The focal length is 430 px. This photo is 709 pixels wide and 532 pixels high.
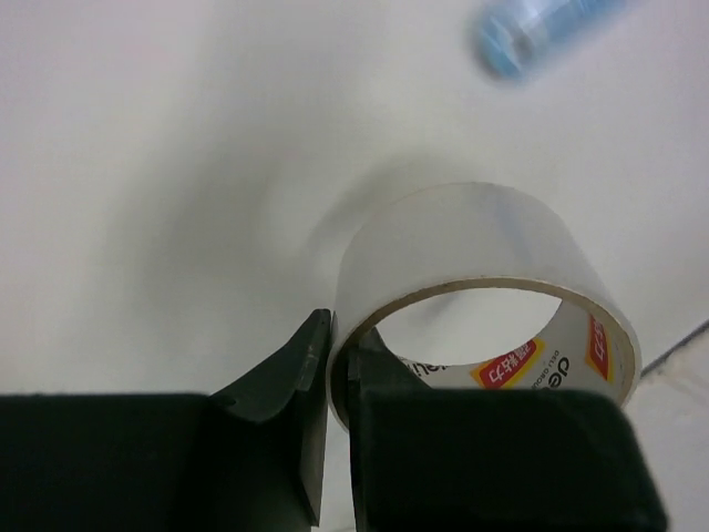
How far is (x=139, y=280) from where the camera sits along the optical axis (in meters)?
0.22

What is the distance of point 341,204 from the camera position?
207mm

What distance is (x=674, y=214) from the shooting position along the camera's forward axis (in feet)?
0.73

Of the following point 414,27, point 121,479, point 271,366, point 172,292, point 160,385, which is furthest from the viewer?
point 160,385

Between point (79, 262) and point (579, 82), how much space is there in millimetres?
248

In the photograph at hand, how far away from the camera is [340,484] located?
33.1cm

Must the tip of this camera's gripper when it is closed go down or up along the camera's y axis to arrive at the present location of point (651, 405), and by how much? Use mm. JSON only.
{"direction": "down", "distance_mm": 76}

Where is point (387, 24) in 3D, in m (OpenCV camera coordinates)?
(0.012, -0.096, 0.167)

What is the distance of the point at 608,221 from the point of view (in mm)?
221

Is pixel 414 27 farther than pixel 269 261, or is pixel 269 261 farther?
pixel 269 261

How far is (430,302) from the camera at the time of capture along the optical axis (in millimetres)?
242

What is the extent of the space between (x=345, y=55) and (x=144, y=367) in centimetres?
20.4

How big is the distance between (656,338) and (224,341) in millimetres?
266

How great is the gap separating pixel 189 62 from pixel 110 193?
0.234 feet

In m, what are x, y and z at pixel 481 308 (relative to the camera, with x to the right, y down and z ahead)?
(0.071, 0.021, 0.247)

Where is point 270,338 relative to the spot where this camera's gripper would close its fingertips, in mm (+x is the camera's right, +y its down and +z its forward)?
(-44, 22, 99)

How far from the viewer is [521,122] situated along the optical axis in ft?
0.63

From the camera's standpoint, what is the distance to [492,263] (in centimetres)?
10.3

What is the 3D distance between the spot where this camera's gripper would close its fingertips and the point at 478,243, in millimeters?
58

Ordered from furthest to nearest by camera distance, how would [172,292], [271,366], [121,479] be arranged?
[172,292], [271,366], [121,479]

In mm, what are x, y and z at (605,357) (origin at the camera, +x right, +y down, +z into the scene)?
(74, 26, 128)

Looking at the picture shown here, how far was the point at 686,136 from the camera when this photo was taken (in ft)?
0.66

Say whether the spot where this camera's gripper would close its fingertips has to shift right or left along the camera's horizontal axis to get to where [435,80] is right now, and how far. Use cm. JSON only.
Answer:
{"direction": "right", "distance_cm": 3.8}

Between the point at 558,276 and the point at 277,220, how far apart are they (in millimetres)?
138

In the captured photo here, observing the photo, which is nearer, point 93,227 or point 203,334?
point 93,227

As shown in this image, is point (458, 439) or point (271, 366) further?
point (271, 366)

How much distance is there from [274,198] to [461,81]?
97mm
